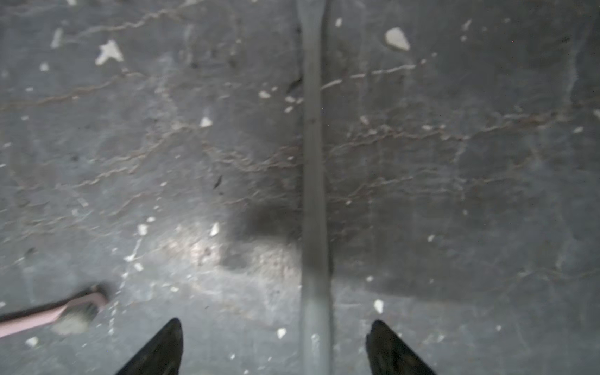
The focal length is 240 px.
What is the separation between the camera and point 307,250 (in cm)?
10.9

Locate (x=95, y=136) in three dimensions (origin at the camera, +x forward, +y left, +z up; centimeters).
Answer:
(9.8, 9.1, 2.1)

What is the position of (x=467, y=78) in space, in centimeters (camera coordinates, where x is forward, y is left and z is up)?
(9.1, -5.9, 3.6)

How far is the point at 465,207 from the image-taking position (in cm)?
10.2

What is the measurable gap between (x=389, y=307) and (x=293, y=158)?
8.0cm

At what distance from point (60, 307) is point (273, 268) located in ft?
0.407

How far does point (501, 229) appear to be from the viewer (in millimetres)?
105

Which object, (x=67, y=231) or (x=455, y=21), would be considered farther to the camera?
(x=67, y=231)

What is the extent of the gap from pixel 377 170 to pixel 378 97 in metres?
0.026

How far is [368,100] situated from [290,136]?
0.032m

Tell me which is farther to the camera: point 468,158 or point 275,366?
point 275,366

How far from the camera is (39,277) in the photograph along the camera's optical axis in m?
0.117

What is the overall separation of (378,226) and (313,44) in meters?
0.072

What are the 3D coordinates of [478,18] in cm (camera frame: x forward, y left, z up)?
(8.7, -5.9, 5.3)

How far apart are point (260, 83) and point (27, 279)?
0.537 feet

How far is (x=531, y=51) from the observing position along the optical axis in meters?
0.089

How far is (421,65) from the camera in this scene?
90 mm

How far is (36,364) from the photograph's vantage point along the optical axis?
0.133 m

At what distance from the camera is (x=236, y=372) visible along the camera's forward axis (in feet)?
0.420

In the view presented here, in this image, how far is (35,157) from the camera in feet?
0.331

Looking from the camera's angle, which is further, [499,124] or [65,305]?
[65,305]
